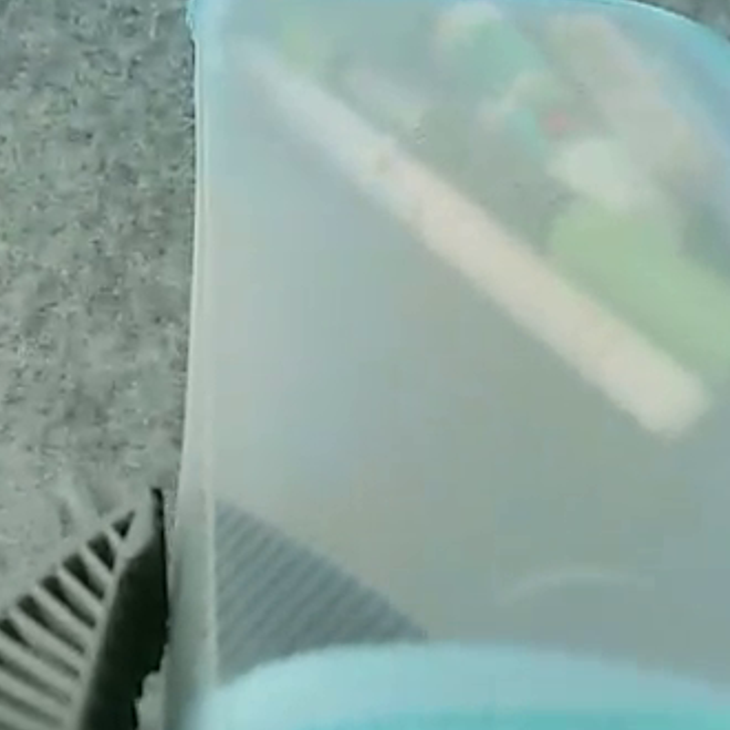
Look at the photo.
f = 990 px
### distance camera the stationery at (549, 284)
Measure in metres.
Maybe 0.183 metres.

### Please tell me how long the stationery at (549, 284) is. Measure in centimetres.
It measures roughly 10.9 centimetres.

